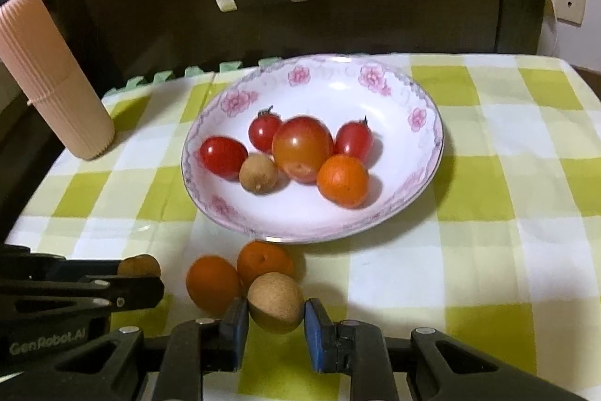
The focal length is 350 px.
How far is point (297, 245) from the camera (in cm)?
21.8
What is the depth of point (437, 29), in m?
0.27
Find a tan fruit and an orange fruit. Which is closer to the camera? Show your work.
Tan fruit: at (275, 295), depth ≈ 13.4 cm
Orange fruit: at (342, 179), depth ≈ 19.7 cm
Comparison: 13.4 < 19.7
Closer to the camera: tan fruit
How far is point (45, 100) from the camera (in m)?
0.25
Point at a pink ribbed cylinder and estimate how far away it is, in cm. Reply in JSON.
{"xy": [25, 38], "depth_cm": 20.0}
